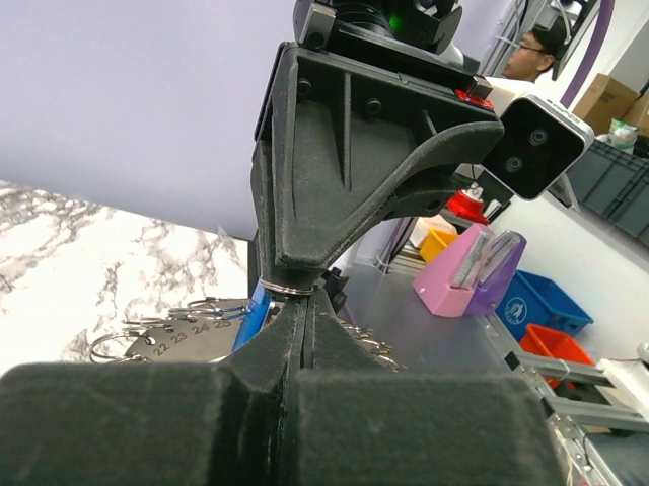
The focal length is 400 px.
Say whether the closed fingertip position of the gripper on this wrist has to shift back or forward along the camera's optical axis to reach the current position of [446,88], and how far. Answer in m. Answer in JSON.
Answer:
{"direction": "forward", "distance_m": 0.027}

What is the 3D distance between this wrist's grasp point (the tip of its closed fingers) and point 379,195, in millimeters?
46

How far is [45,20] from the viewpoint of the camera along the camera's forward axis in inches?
23.23

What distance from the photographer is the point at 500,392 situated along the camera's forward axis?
3.3 centimetres

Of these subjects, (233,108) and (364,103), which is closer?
(364,103)

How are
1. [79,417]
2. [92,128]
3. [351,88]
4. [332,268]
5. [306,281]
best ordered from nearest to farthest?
[79,417] < [306,281] < [351,88] < [332,268] < [92,128]

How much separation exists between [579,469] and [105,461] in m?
0.787

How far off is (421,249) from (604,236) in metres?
1.677

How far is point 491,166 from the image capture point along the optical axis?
21.6cm

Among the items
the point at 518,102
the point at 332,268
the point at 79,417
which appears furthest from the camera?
the point at 332,268

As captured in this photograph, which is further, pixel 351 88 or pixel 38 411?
pixel 351 88

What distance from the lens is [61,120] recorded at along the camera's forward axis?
66.6 cm

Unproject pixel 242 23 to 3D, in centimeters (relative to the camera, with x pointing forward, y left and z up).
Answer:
(63.7, 13.6, 36.3)

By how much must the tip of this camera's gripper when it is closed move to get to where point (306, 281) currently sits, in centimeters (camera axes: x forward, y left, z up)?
(-2.1, 0.0, 0.8)

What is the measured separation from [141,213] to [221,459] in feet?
2.705

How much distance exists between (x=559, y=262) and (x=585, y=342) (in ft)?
1.606

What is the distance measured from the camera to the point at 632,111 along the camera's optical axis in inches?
91.61

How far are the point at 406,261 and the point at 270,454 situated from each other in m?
0.970

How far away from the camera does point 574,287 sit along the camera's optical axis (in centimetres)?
225.8

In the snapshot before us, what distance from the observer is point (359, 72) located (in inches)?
5.85

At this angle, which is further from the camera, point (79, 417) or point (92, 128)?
point (92, 128)

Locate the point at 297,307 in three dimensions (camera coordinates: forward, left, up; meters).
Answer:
(0.122, 0.009, -0.018)

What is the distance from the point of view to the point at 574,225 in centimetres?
234.4

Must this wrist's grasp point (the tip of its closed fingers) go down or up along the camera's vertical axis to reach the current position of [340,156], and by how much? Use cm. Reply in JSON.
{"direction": "up", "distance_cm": 5.1}

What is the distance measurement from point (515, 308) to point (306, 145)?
233.5 centimetres

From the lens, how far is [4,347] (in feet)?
1.402

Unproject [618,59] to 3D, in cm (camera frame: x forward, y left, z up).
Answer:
(231.0, -170.9, 111.0)
